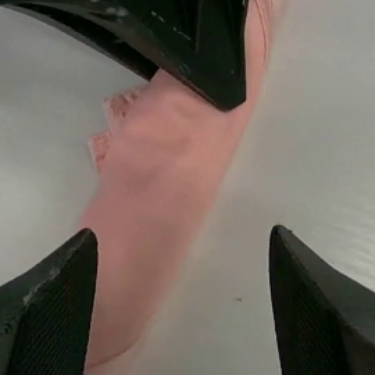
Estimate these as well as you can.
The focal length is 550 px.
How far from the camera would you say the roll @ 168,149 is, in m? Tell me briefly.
Roughly 0.20 meters from the viewpoint.
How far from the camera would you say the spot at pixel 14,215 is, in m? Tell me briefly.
Roughly 0.23 meters from the viewpoint.
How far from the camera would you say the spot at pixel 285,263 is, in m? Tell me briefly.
Roughly 0.13 meters from the viewpoint.
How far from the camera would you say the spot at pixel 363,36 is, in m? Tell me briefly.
Roughly 0.23 meters from the viewpoint.
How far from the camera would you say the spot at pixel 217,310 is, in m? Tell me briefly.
Roughly 0.21 meters from the viewpoint.
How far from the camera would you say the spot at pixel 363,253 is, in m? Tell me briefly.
Roughly 0.21 meters from the viewpoint.
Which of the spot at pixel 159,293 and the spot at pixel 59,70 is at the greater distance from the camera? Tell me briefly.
My answer is the spot at pixel 59,70.
